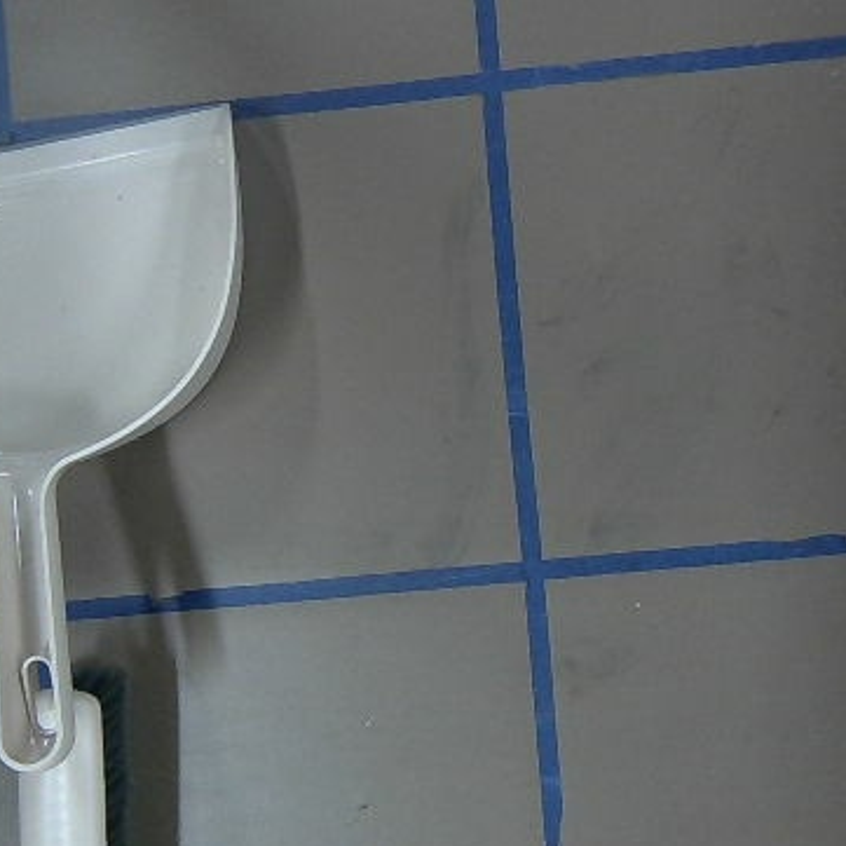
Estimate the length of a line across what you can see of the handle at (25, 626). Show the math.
Physical span ≈ 12.4 cm
Edge pixels: (14, 477), (37, 769)
Span in pixels = √((37 − 14)² + (769 − 477)²) = 293 px
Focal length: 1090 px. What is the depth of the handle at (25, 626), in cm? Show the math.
Distance = focal length × physical span ÷ span in pixels = 1090 × 12.4 ÷ 293 = 46.1 cm
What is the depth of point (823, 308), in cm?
52.5
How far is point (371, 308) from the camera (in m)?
0.534
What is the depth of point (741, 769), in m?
0.532
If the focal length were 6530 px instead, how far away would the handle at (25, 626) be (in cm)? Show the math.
Distance = focal length × physical span ÷ span in pixels = 6530 × 12.4 ÷ 293 = 276.4 cm
